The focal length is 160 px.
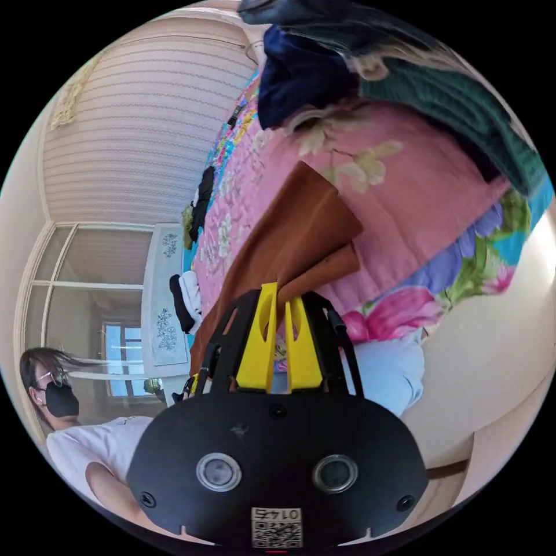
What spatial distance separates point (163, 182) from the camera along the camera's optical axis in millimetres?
1247

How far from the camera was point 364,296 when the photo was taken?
6.30 inches

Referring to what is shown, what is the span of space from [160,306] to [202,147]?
158.4 centimetres

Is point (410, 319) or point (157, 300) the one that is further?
point (157, 300)

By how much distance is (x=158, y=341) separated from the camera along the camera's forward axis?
1.104m

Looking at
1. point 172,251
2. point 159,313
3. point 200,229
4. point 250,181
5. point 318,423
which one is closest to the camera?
point 318,423

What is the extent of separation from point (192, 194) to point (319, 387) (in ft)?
6.947

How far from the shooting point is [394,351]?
168mm

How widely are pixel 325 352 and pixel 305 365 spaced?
12 mm

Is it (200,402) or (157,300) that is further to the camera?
(157,300)

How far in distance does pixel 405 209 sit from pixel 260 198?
28.8 centimetres

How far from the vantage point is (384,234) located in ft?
0.433

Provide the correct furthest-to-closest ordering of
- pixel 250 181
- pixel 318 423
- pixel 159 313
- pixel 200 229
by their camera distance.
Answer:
1. pixel 159 313
2. pixel 200 229
3. pixel 250 181
4. pixel 318 423

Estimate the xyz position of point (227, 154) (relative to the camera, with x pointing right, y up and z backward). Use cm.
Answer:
(-25.7, 63.4, -61.8)

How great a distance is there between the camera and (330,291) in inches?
7.42

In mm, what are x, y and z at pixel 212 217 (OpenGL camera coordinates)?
(-292, 286, -630)

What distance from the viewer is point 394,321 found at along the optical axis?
0.153 meters

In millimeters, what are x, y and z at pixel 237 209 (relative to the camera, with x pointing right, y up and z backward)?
(-122, 211, -426)

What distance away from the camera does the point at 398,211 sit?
116 mm

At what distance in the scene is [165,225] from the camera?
5.492 ft

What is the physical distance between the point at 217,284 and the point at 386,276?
0.555 meters

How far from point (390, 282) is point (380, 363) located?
11.9cm

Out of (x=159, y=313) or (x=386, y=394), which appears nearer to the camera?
(x=386, y=394)
